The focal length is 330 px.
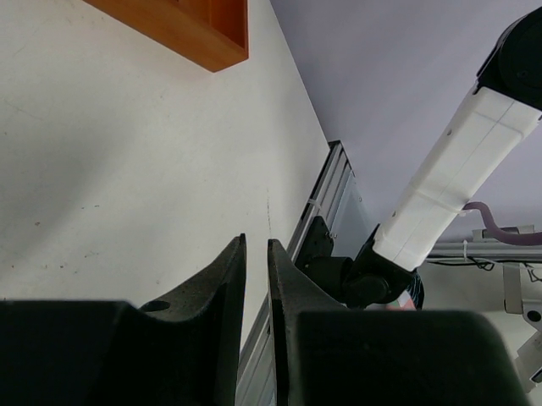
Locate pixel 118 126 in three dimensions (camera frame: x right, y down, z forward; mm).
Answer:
(-119, -62, 259)

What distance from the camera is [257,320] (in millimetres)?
385

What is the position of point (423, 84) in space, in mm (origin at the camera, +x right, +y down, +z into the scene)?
(239, -189, 513)

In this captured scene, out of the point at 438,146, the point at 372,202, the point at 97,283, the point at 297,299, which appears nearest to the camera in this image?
the point at 297,299

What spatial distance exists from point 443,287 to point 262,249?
2.156 ft

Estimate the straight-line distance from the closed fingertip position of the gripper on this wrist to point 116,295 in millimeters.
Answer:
154

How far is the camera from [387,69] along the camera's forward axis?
1.696ft

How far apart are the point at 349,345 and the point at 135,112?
0.934ft

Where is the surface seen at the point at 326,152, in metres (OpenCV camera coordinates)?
(0.102, -0.094, 0.595)

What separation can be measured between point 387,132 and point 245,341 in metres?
0.43

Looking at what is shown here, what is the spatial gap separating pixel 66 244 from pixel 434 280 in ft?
2.87

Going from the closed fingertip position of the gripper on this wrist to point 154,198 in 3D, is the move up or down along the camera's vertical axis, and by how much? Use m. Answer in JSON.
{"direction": "up", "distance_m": 0.023}

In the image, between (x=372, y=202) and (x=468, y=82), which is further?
(x=372, y=202)

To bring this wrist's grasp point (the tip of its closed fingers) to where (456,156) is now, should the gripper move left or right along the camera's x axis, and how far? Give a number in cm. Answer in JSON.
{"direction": "right", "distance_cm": 17.5}

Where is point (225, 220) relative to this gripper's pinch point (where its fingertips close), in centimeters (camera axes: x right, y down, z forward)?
(-4.1, -0.1, 20.6)

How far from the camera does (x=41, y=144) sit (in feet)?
0.70

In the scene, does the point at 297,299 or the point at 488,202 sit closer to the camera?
the point at 297,299

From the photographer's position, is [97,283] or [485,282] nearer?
[97,283]

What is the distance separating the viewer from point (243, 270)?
12.9cm

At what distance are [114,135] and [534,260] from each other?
73.1cm

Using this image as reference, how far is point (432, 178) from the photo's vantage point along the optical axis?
0.32 meters

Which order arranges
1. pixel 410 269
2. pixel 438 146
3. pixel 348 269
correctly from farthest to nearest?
pixel 348 269 > pixel 410 269 > pixel 438 146

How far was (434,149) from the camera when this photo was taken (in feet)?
1.03

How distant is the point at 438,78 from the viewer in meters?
0.50

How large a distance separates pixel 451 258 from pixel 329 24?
52.0 cm

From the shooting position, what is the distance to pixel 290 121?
19.51 inches

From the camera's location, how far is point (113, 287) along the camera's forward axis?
244 mm
